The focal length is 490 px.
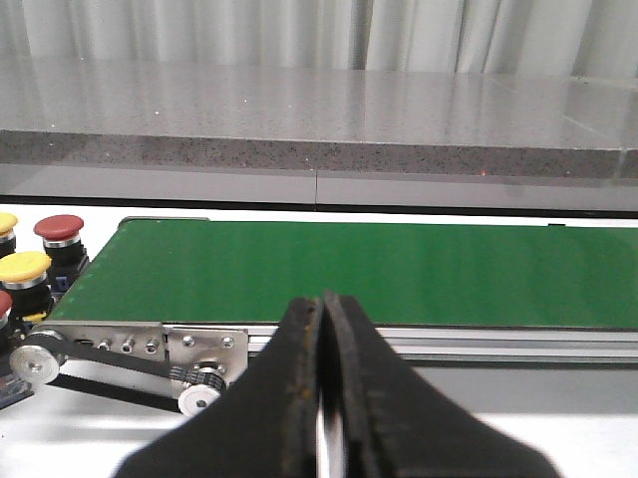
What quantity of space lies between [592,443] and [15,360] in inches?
14.18

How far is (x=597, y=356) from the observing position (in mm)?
321

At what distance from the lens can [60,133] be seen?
0.59 metres

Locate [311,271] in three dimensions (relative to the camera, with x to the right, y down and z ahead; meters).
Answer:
(-0.006, 0.041, 0.370)

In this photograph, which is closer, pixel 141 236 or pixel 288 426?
pixel 288 426

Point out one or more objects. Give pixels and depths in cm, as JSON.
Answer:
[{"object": "green belt", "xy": [349, 274], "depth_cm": 36.9}, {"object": "drive pulley", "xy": [40, 363], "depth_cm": 28.5}, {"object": "red button", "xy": [59, 227], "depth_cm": 41.3}]

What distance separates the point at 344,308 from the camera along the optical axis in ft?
0.37

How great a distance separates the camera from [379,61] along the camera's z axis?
105.9 centimetres

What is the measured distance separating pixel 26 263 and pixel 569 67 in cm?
114.4

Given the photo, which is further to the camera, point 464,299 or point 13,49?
point 13,49

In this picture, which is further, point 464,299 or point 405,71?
point 405,71

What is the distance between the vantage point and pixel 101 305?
1.058 ft

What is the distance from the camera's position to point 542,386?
1.196ft

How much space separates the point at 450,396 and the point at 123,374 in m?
0.22

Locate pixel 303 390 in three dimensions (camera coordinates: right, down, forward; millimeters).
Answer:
(-3, 27, 76)

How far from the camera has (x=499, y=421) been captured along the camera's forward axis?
1.100 ft

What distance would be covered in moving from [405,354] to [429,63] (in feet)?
2.87

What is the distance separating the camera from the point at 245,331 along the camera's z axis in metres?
0.31
